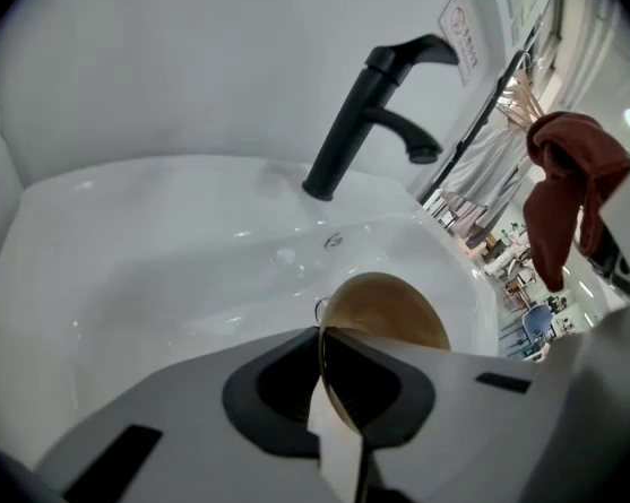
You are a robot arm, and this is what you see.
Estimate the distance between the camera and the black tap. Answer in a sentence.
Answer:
The depth at the black tap is 5.4 inches.
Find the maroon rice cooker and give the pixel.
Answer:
This image doesn't seem to have a maroon rice cooker in it.
